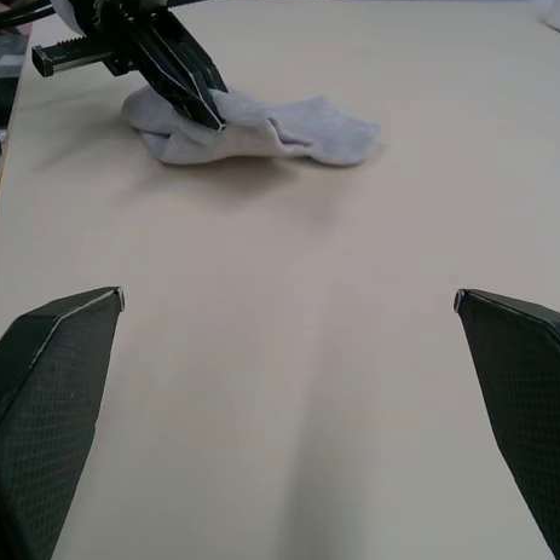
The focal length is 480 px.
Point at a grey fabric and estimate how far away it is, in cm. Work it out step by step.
Location: (309, 128)
Edges: (131, 124), (378, 132)
Size in pixels = sqrt((378 - 131)**2 + (132 - 124)**2) = 247 px
Actual size ~ 17.4 cm
Depth = focal length * actual size / size in pixels = 480 * 17.4 / 247 = 33.8 cm
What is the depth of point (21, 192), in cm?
27.7
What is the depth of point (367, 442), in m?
0.162
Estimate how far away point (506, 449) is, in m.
0.081
